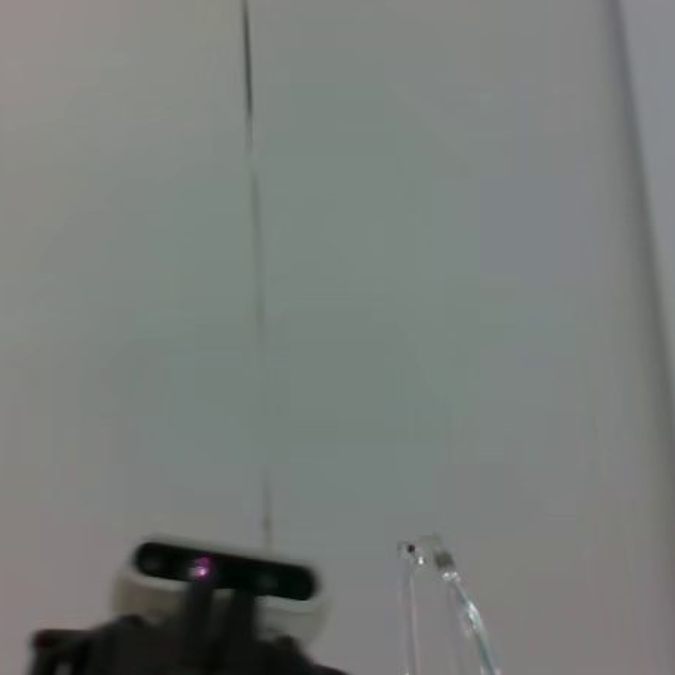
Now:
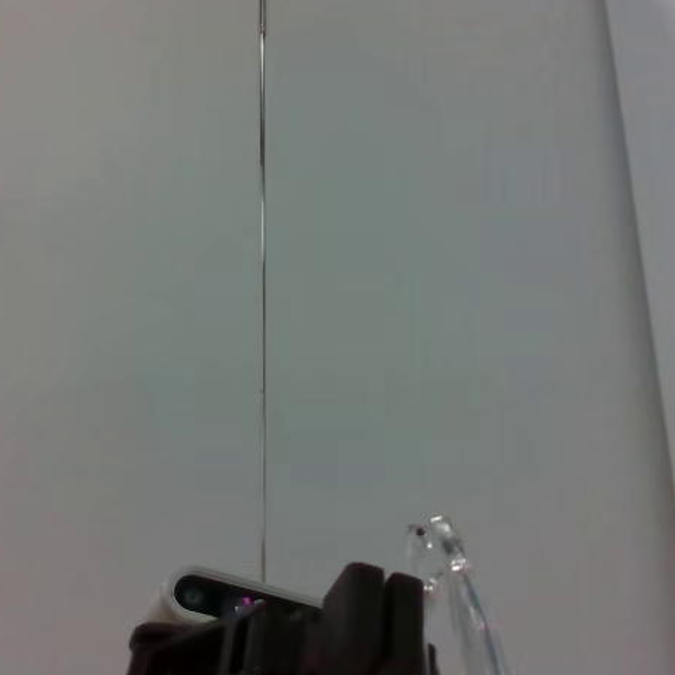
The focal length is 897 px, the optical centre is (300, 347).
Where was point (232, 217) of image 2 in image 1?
[213, 162]
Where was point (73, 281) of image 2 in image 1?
[56, 236]
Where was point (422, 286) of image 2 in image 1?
[411, 222]
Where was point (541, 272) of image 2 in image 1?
[531, 202]
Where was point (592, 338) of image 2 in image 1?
[584, 266]
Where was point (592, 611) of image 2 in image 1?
[588, 537]
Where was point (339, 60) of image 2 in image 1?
out of view
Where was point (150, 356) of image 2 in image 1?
[139, 308]
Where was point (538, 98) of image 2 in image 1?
[525, 18]
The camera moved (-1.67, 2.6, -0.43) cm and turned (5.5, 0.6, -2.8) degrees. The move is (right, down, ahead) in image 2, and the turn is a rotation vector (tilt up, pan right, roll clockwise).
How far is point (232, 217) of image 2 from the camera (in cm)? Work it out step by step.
In image 1: (213, 162)
Lens distortion: small
Corrected for the turn = (213, 162) rotated by (-5.5, -0.6, 2.8) degrees = (212, 246)
Parallax in y = 246 - 217 = 29 px
Pixels from centre = 246 - 347 = -101 px
Depth = (focal length · move down - pixels from centre · move ahead) / parallax = (897 · 2.6 - (-101) · (-0.43)) / 29 = (2332.2 - 43.43) / 29 = 2288.77 / 29 = 78.9 cm
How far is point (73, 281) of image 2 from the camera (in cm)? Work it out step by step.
In image 1: (56, 236)
Lens distortion: small
Corrected for the turn = (56, 236) rotated by (-5.5, -0.6, 2.8) degrees = (51, 311)
Parallax in y = 311 - 281 = 30 px
Pixels from centre = 311 - 347 = -36 px
Depth = (focal length · move down - pixels from centre · move ahead) / parallax = (897 · 2.6 - (-36) · (-0.43)) / 30 = (2332.2 - 15.48) / 30 = 2316.72 / 30 = 77.2 cm
